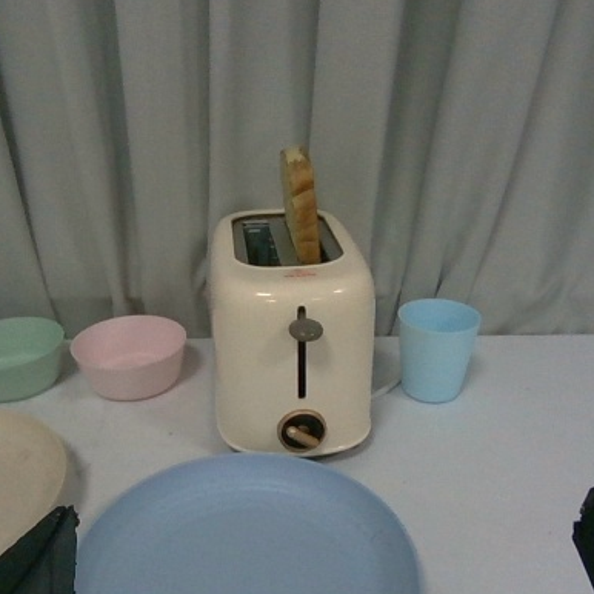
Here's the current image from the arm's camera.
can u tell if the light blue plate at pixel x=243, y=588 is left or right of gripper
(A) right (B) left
(B)
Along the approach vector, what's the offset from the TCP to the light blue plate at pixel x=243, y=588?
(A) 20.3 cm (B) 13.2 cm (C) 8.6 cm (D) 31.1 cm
(A)
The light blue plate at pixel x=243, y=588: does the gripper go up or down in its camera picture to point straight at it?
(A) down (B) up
(A)
